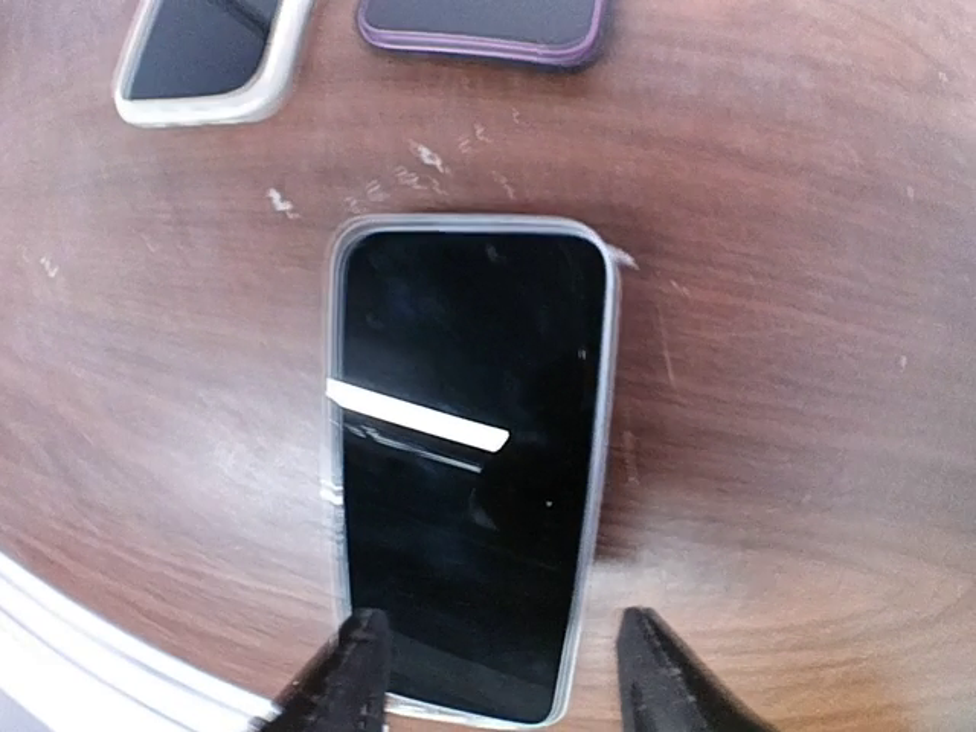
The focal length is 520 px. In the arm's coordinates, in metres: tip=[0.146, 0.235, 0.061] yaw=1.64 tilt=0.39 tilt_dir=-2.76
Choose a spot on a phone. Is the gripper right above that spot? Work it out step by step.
Phone: at (205, 61)
Where the gripper would land: (520, 564)
Gap right in the image: about -0.102 m
Gap up in the image: about 0.155 m
Image right, in the arm's axes = (cos(yaw), sin(yaw)) = (cos(1.64), sin(1.64)) = (-0.069, 0.998)
Image up, in the arm's axes = (-sin(yaw), cos(yaw)) = (-0.998, -0.069)
Move = gap right * image right + gap up * image up = -0.102 * (-0.069, 0.998) + 0.155 * (-0.998, -0.069) = (-0.148, -0.112) m
Target = tip + move = (0.146, 0.235) + (-0.148, -0.112) = (-0.002, 0.123) m
Length of the move = sqrt((-0.148)^2 + (-0.112)^2) = 0.186 m
Lined up (within 0.02 m)? 0.186 >= 0.02, so no
